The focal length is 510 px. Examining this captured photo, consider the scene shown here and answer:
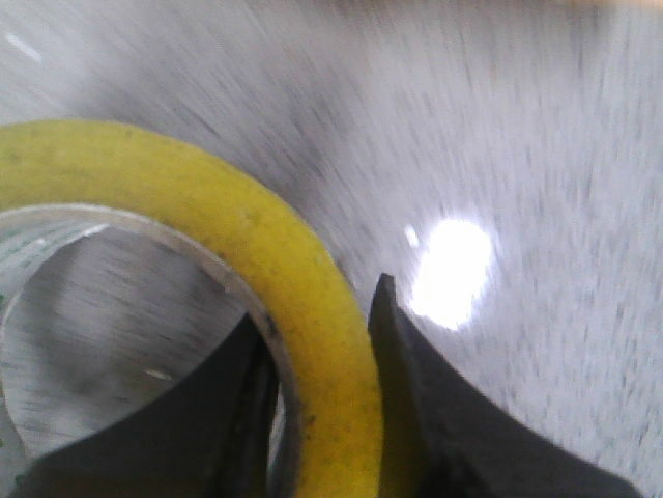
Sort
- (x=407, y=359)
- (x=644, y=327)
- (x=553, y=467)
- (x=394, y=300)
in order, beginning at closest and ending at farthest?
(x=553, y=467), (x=407, y=359), (x=394, y=300), (x=644, y=327)

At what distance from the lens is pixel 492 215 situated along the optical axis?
0.183m

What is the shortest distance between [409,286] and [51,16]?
0.548 ft

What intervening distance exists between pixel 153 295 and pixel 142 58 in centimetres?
8.8

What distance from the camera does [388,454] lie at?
91mm

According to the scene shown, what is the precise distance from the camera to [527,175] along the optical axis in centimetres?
18.3

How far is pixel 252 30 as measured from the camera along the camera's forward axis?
0.188m

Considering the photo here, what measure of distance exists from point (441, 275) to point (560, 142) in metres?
0.064

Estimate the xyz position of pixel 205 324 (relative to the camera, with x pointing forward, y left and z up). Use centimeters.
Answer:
(18.6, 4.6, -3.6)

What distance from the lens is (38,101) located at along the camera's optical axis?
0.192 m

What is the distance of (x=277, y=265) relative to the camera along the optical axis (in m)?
0.094

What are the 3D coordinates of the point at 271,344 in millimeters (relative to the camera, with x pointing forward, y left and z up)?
(94, 11, -22)

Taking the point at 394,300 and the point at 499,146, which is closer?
the point at 394,300

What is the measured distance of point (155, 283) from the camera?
0.187 metres

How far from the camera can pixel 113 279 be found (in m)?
0.188

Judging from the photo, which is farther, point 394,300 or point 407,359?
point 394,300

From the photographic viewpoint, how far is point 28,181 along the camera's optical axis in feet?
0.287

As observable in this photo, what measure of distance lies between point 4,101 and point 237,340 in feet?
0.513

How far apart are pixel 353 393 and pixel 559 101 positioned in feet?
0.459

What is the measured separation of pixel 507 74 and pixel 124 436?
169mm

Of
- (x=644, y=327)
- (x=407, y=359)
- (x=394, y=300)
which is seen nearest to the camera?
(x=407, y=359)

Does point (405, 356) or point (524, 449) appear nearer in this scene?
point (524, 449)

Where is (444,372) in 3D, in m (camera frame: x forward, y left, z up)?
(0.091, -0.020, -0.026)
